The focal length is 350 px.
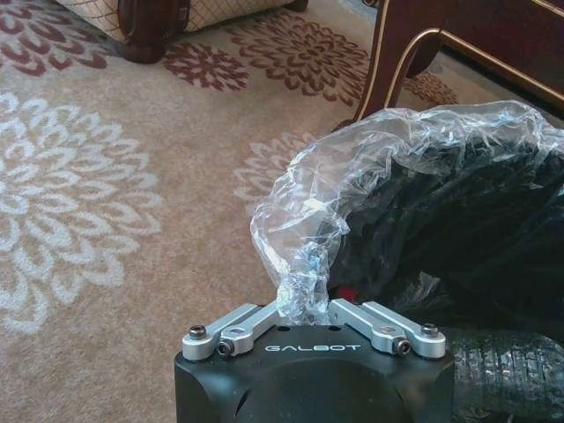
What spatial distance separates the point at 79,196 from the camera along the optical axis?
52.3cm

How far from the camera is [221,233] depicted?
1.848 feet

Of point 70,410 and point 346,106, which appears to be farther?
point 346,106

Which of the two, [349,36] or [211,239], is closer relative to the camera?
[211,239]

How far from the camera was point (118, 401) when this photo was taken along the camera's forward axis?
1.234 feet

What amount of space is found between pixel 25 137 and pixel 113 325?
364 mm

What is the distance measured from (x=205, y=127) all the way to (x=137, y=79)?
19.4 cm

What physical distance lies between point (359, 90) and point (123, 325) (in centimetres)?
94.7

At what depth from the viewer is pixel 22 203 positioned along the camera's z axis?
486 millimetres

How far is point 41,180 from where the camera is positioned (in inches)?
20.44

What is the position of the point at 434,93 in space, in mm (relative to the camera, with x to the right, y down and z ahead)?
(561, -455, 1280)

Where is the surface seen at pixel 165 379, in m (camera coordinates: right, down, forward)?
(-0.139, 0.191, 0.405)

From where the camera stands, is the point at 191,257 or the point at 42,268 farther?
the point at 191,257

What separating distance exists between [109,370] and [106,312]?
72mm

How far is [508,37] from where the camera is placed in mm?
550

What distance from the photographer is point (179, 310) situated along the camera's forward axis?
1.515 feet

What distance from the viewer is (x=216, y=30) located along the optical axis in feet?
3.351
